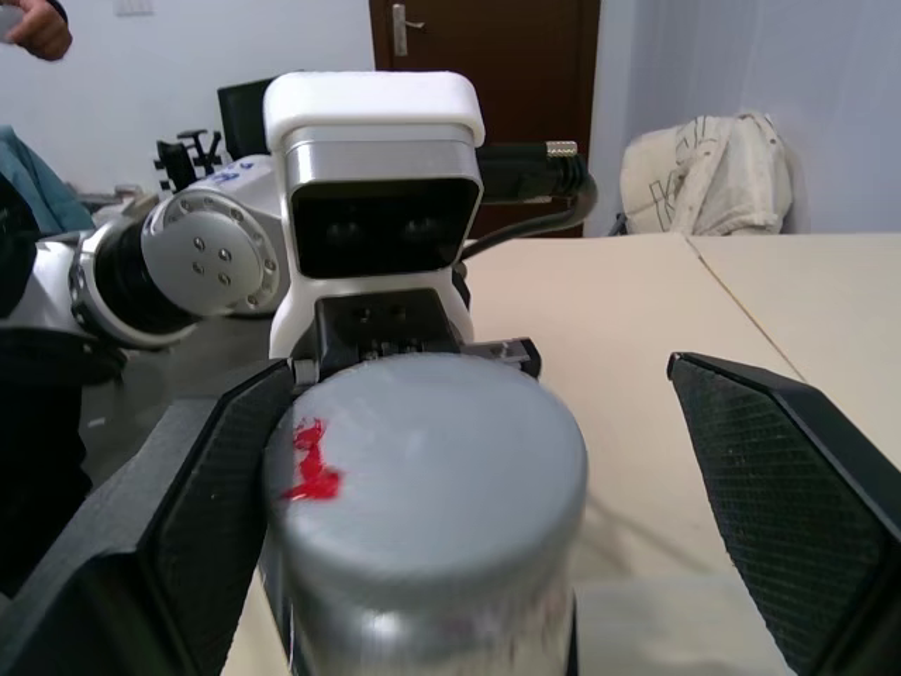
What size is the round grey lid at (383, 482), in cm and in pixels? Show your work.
Physical size ≈ 4.3 cm
Edge pixels: (268, 499), (585, 454)
Size in the image = √((585 − 268)² + (499 − 454)²) = 320 px
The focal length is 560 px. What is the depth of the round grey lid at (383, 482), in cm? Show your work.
Depth = focal length × physical size ÷ size in the image = 560 × 4.3 ÷ 320 = 7.5 cm
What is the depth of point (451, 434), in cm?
7.8
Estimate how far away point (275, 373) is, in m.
0.09
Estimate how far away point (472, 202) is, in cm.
12.3
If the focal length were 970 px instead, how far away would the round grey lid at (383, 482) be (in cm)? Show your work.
Depth = focal length × physical size ÷ size in the image = 970 × 4.3 ÷ 320 = 13.0 cm
